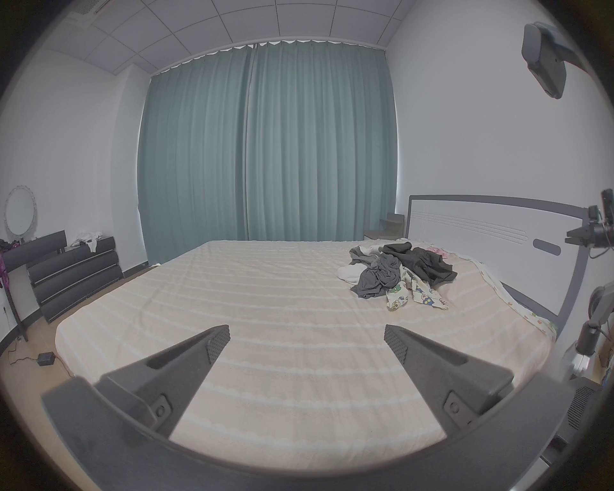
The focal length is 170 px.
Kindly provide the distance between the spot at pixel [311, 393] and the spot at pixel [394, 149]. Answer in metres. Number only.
2.14
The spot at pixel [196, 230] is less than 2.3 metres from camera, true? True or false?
true
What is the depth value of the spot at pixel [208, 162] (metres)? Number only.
1.57
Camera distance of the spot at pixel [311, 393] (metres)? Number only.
0.25
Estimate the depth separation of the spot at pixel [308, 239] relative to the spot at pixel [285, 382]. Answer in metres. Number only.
1.53
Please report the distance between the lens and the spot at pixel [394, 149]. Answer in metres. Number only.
1.58
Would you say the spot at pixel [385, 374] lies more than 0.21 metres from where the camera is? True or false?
true
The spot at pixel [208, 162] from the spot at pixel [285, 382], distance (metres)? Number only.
2.06
